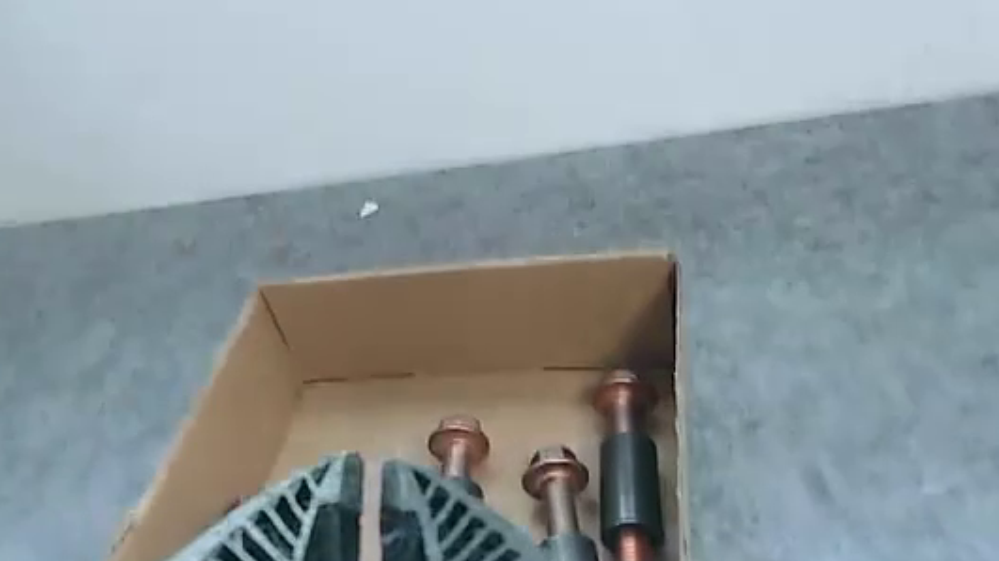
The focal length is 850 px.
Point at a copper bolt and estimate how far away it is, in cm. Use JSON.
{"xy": [459, 445], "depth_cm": 28.9}
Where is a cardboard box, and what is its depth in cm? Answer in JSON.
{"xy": [335, 362], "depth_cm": 34.0}
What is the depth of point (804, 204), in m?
0.36
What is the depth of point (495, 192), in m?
0.42
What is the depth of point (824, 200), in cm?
35.6
